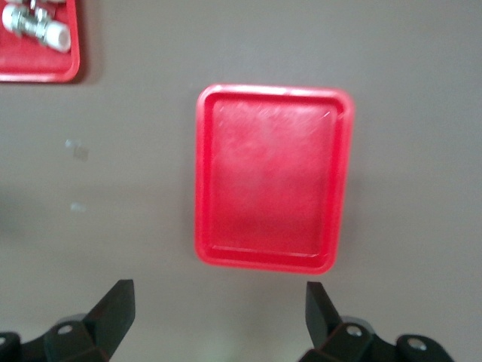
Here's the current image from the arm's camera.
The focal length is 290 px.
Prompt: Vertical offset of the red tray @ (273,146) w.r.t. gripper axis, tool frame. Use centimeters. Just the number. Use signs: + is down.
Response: -8.1

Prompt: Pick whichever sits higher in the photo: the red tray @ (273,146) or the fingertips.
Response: the red tray @ (273,146)

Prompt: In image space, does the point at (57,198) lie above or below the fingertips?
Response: above

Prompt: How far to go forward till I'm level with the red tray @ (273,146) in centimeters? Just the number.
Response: 37.9

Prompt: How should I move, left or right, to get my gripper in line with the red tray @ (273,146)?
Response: right

